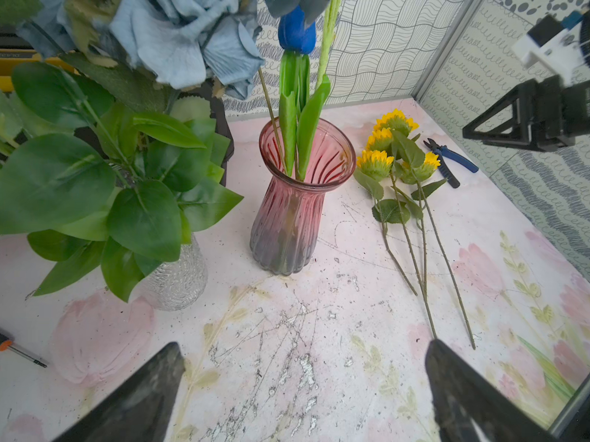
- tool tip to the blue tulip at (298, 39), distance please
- approximately 21.5 cm
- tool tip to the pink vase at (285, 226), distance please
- approximately 21.4 cm
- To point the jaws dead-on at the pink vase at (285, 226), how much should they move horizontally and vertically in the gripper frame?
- 2.3 cm to the left, 6.1 cm down
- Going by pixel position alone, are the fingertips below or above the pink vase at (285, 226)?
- below
